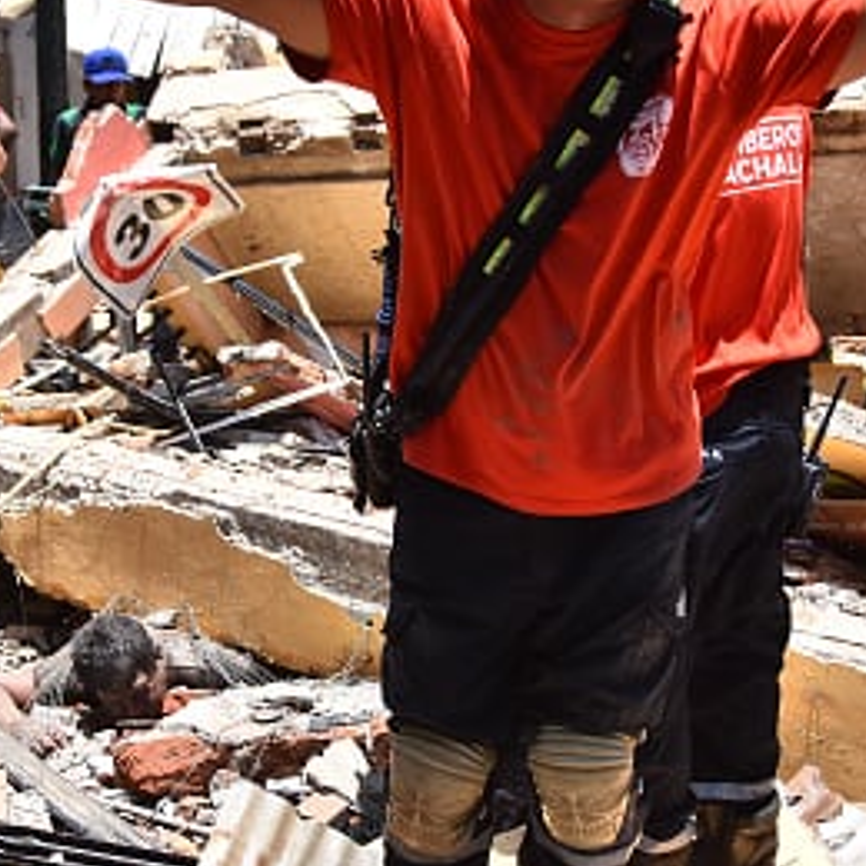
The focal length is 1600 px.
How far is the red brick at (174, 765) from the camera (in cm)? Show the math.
Opposite edges: (114, 766), (224, 762)
Physical size ~ 30.0 cm
Apparent size = sqrt((224 - 114)**2 + (766 - 762)**2) = 110 px
Distance from the camera = focal length * physical size / apparent size = 1600 * 30.0 / 110 = 436.4 cm
